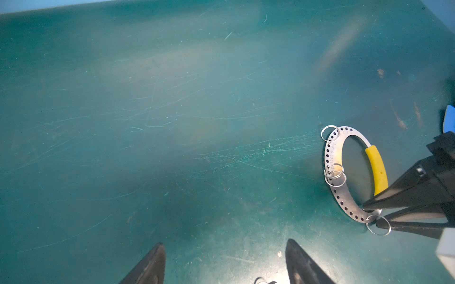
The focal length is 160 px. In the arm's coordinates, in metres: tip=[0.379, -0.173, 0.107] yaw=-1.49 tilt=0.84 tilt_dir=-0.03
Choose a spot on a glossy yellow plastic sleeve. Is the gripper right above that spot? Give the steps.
Glossy yellow plastic sleeve: at (381, 182)
Spot straight below the gripper: (212, 238)
Gap right in the picture ≈ 0.240 m
Gap up in the picture ≈ 0.063 m
Picture right, in the arm's axes = (cos(yaw), sin(yaw)) = (cos(-1.49), sin(-1.49)) = (0.081, -0.997)
Picture up, in the arm's axes = (-sin(yaw), cos(yaw)) = (0.997, 0.081)
Move = gap right × picture right + gap up × picture up = 0.240 × (0.081, -0.997) + 0.063 × (0.997, 0.081) = (0.082, -0.234) m
Target = tip + move = (0.379, -0.173) + (0.082, -0.234) = (0.461, -0.407) m
Distance to move = √(0.082² + (-0.234)²) = 0.248 m
Lined up (within 0.02 m)? 0.248 ≥ 0.02, so no
